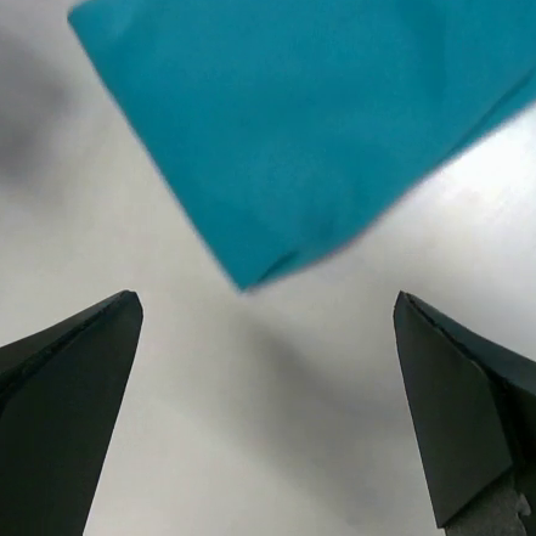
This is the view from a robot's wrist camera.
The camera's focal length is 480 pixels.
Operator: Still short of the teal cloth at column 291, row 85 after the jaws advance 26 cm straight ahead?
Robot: no
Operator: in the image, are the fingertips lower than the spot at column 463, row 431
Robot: no
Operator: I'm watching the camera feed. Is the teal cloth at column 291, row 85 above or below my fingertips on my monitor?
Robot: above
